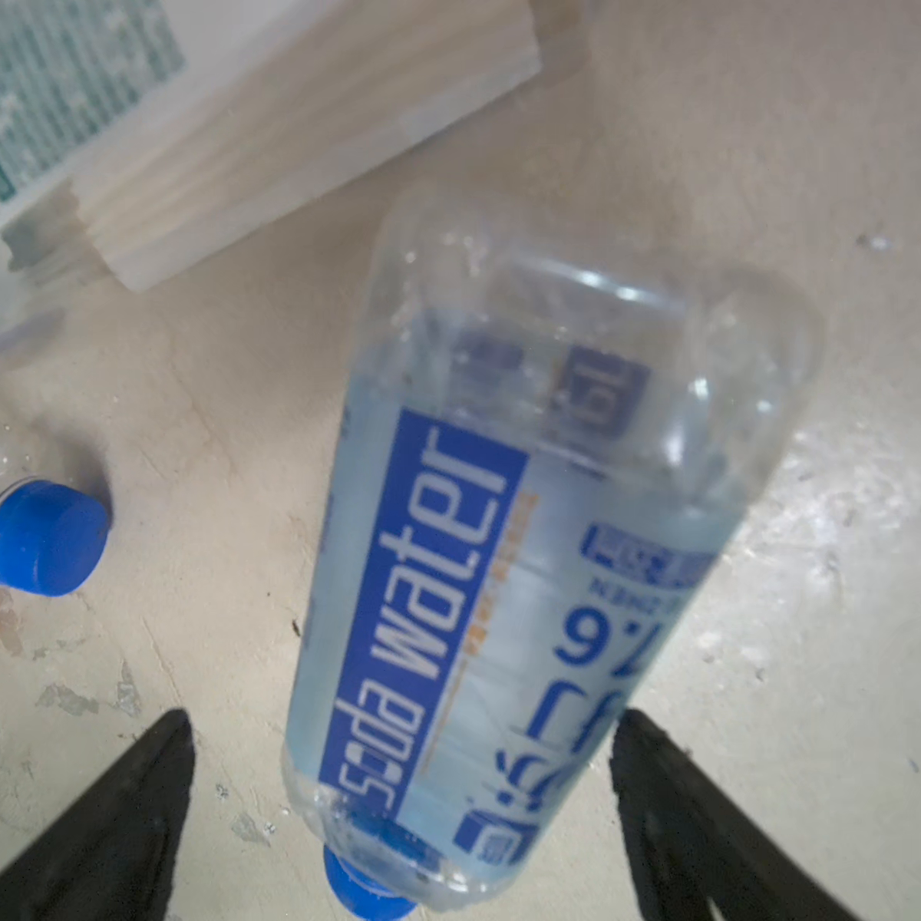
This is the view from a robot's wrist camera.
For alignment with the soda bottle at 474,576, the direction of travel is right.
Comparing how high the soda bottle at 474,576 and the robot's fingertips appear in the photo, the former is higher.
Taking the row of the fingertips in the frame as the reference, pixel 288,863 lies below it.
